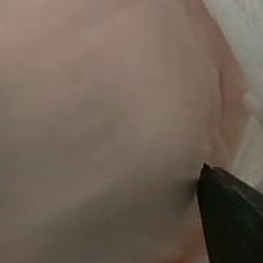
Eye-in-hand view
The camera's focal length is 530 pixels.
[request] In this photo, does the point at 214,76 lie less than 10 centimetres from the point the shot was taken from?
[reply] no
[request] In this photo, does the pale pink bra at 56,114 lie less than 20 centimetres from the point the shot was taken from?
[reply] yes
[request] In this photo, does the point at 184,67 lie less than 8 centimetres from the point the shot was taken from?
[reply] no
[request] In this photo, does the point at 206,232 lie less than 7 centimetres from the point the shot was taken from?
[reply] no
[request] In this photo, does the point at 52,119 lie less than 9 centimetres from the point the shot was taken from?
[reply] no
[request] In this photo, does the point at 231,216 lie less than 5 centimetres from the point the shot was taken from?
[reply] no
